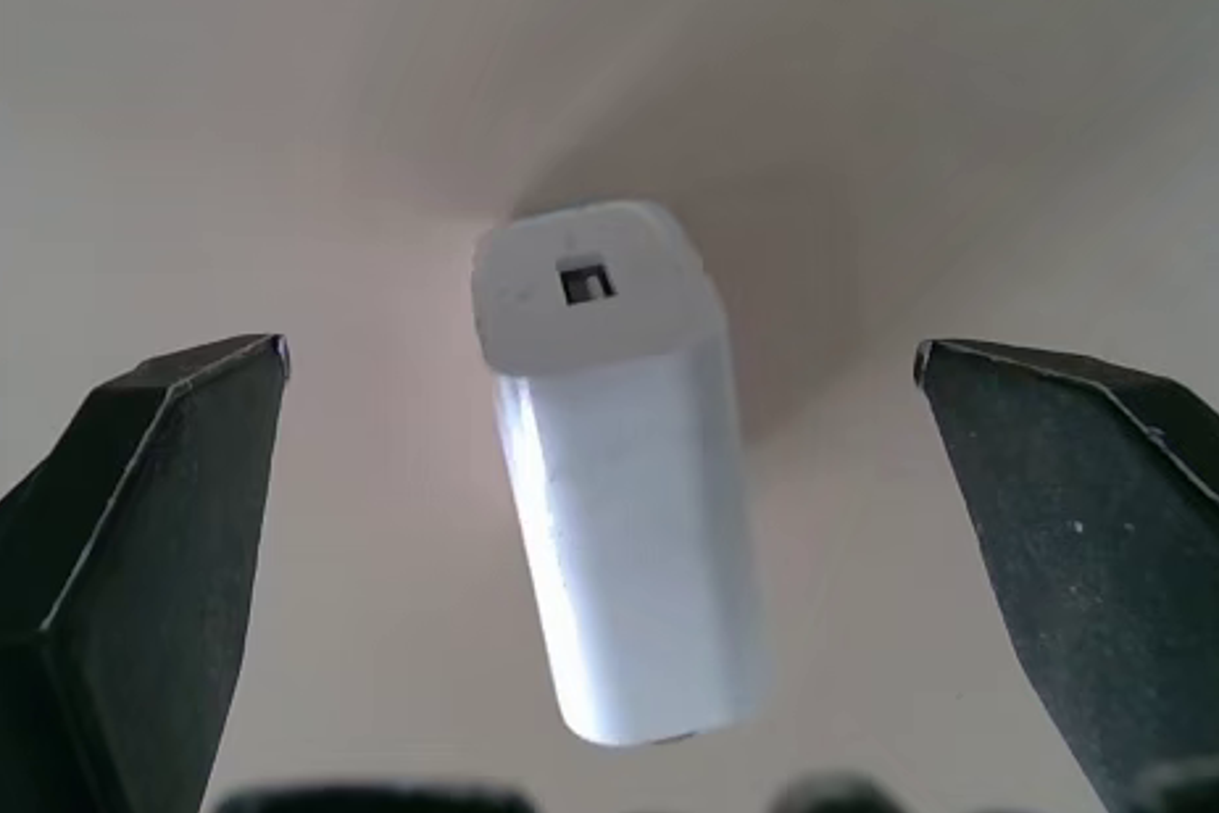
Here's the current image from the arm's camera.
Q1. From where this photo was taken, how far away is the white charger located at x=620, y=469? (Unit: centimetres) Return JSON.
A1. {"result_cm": 10.2}

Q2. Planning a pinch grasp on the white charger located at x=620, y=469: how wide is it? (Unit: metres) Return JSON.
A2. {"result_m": 0.024}

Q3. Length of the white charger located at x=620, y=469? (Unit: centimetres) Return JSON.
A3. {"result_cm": 6.2}

